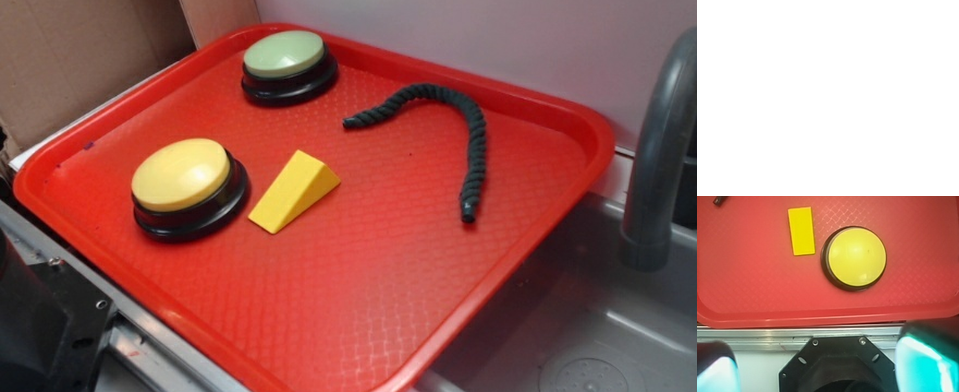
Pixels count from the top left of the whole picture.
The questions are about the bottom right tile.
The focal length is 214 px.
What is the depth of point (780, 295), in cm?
28.8
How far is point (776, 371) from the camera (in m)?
0.283
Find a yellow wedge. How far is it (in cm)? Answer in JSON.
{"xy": [801, 231], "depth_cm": 28.2}
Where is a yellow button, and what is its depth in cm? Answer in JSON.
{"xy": [854, 257], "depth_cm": 26.3}
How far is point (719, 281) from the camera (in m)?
0.286
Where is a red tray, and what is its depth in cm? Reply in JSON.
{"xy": [708, 282], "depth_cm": 28.6}
